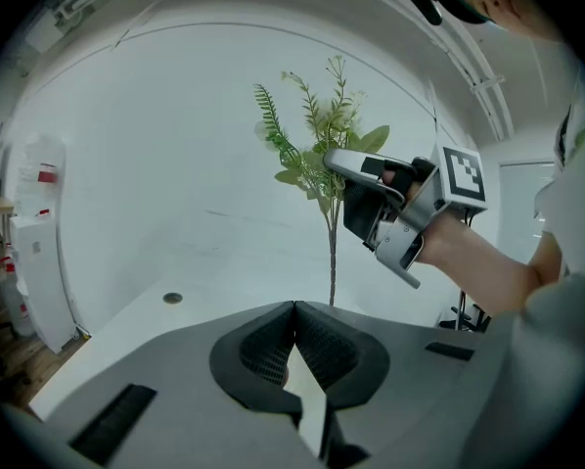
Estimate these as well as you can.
estimated 3D distance, the spot at <272, 220> to the spot at <381, 106> = 0.97 m
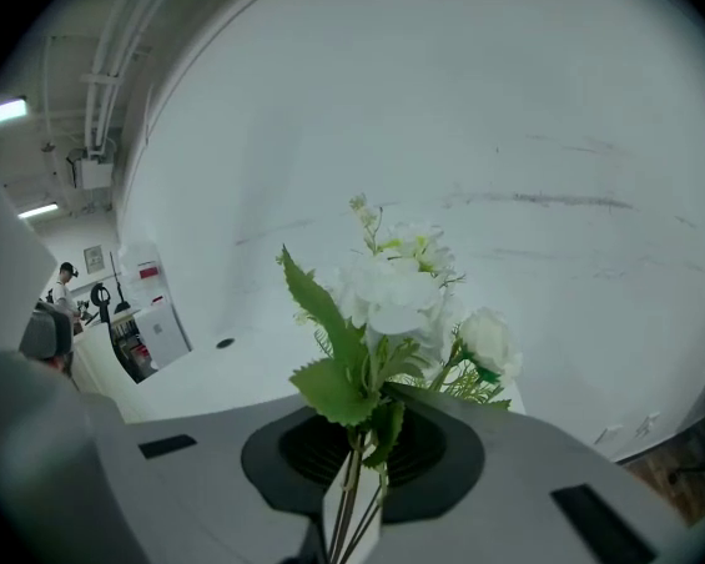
estimated 3D distance, the spot at <223, 245> to the spot at <422, 150> = 0.69 m
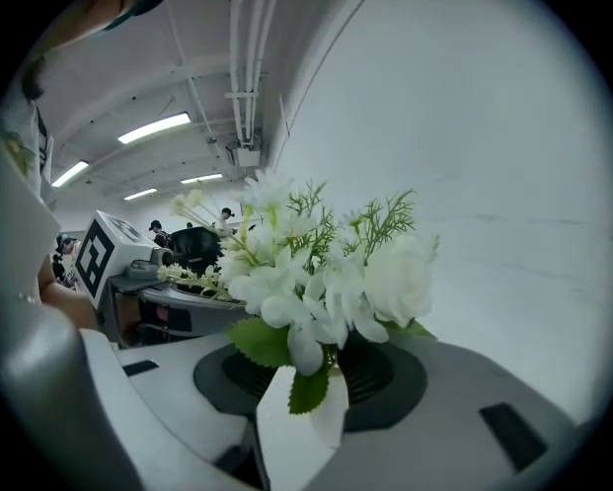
estimated 3D distance, the spot at <284, 122> to the spot at <292, 125> = 0.30 m
